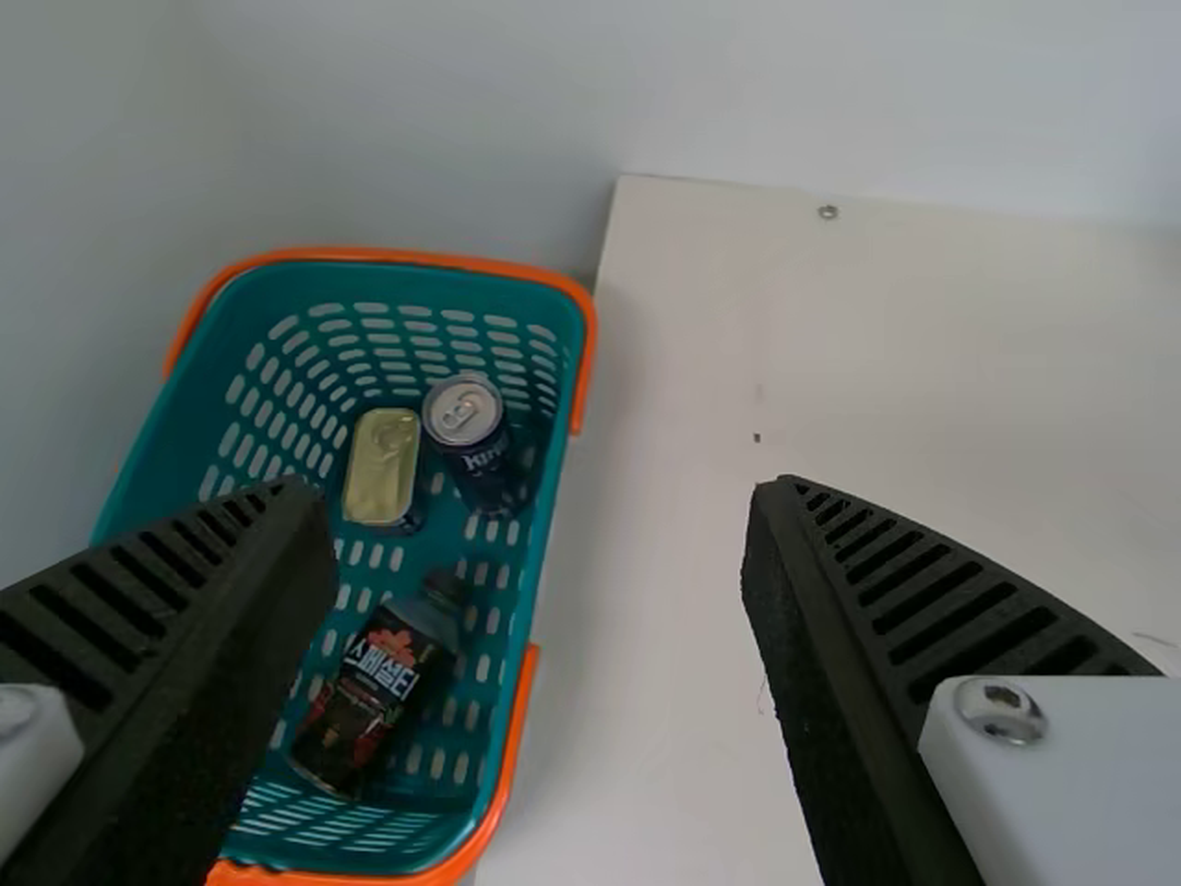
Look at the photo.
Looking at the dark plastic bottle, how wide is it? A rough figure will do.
approx. 7 centimetres
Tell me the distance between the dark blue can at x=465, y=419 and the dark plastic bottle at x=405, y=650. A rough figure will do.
approx. 17 centimetres
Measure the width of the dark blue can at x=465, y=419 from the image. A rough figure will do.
approx. 5 centimetres
